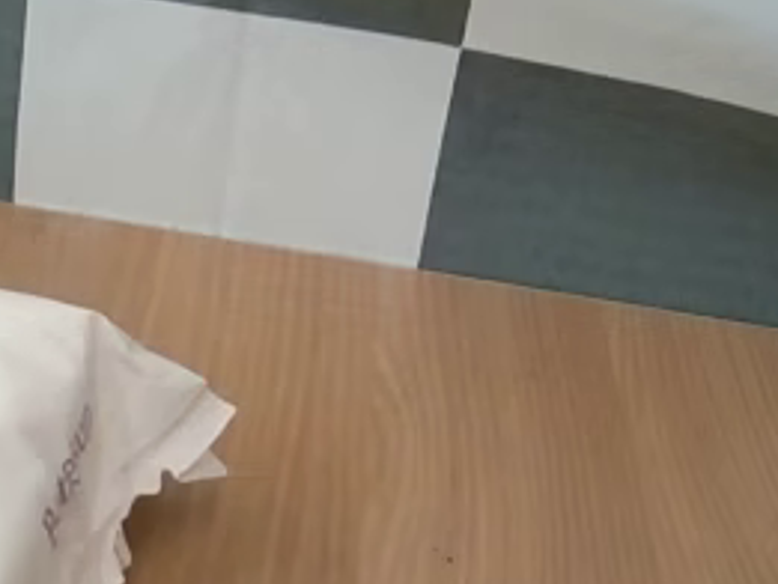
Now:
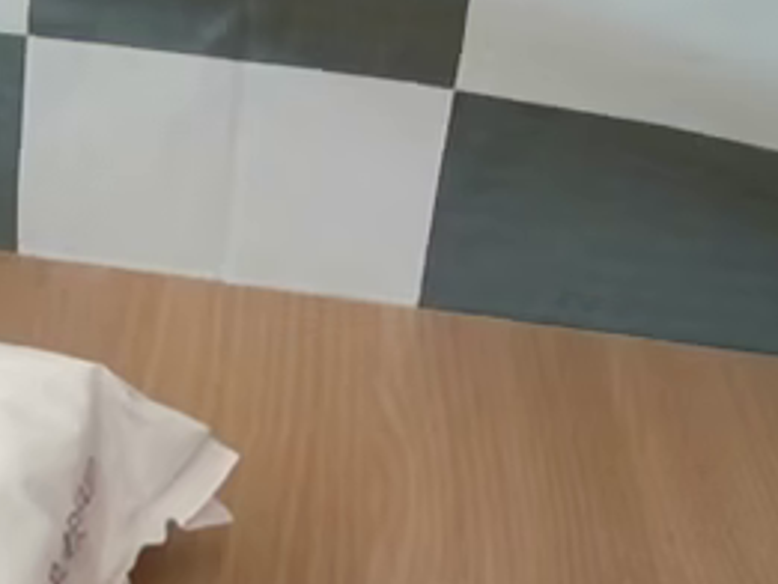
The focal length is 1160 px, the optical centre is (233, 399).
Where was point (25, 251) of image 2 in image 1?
[21, 202]
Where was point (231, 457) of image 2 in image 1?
[227, 410]
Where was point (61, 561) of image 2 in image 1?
[54, 507]
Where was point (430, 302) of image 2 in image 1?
[430, 264]
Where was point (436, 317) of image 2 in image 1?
[435, 279]
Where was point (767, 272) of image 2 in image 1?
[770, 242]
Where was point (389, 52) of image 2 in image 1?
[396, 7]
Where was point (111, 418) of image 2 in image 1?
[108, 367]
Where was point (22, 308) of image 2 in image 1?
[17, 258]
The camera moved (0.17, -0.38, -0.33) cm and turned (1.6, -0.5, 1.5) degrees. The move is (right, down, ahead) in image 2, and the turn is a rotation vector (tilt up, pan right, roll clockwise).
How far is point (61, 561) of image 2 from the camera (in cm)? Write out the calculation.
Same point in image 1: (54, 507)
Lens distortion: small
Corrected for the turn = (54, 507) rotated by (-1.6, 0.5, -1.5) degrees = (67, 544)
Shift in y = 544 - 561 = -17 px
Pixels from centre = 544 - 399 = 145 px
Depth = (focal length * move down - pixels from centre * move ahead) / shift = (1160 * (-0.38) - 145 * (-0.33)) / (-17) = (-440.8 - (-47.85)) / (-17) = -392.95 / (-17) = 23.1 cm
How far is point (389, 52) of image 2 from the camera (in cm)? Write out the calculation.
Same point in image 1: (396, 7)
Lens distortion: small
Corrected for the turn = (396, 7) rotated by (-1.6, 0.5, -1.5) degrees = (395, 38)
Shift in y = 38 - 52 = -14 px
Pixels from centre = 38 - 399 = -361 px
Depth = (focal length * move down - pixels from centre * move ahead) / shift = (1160 * (-0.38) - (-361) * (-0.33)) / (-14) = (-440.8 - 119.13) / (-14) = -559.93 / (-14) = 40.0 cm
